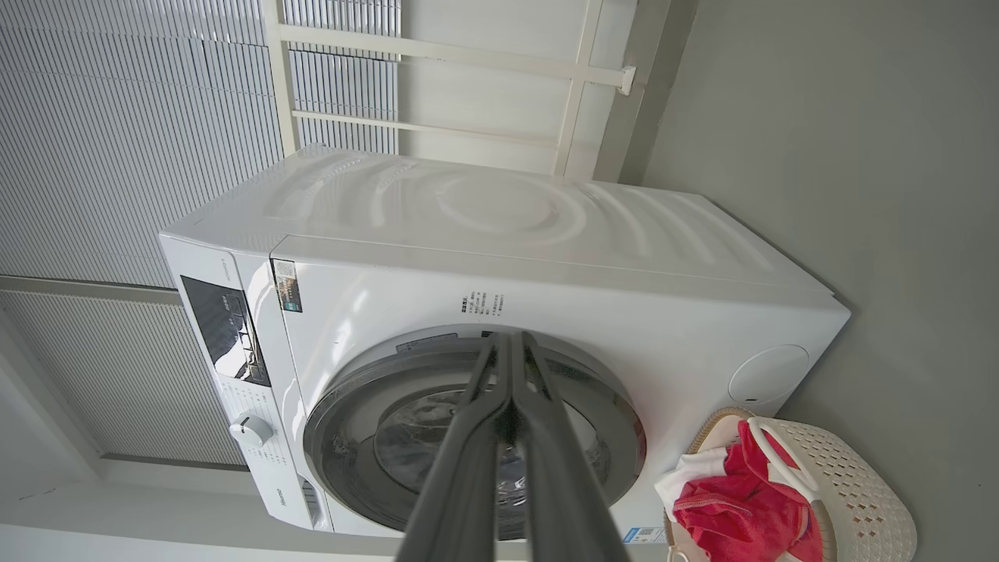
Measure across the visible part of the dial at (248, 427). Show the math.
True span: about 5.3 cm
Edge pixels: (237, 416), (264, 443)
Span in pixels = sqrt((264 - 237)^2 + (443 - 416)^2) = 38 px
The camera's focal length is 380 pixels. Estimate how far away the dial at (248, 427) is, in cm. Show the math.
Distance = focal length * true span / span in pixels = 380 * 5.3 / 38 = 53.0 cm
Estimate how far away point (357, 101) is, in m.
1.15
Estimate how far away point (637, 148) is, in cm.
108.5
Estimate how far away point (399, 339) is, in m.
0.44
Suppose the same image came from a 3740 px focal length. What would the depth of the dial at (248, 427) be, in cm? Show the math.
Distance = focal length * true span / span in pixels = 3740 * 5.3 / 38 = 521.6 cm
